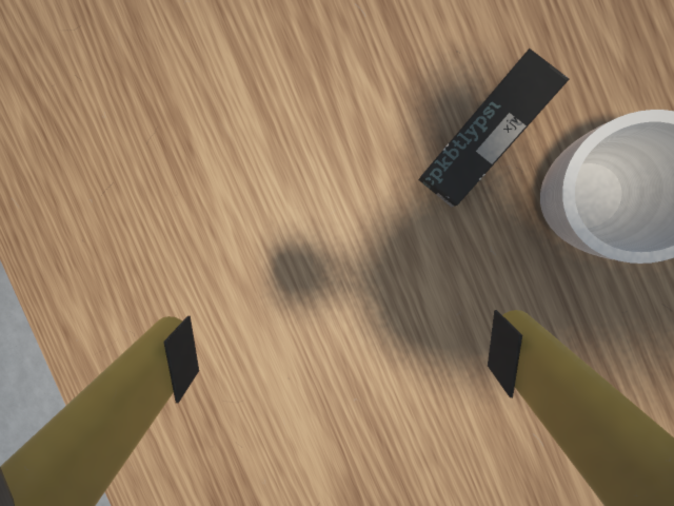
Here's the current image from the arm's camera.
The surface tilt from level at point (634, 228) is 73°.
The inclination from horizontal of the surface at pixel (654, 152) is 79°.
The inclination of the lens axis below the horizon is 79°.
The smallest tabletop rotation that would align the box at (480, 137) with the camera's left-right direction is 50°.
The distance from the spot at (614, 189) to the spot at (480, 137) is 7.2 centimetres.
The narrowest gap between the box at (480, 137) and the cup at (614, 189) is 1.9 centimetres.
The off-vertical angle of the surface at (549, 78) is 90°.
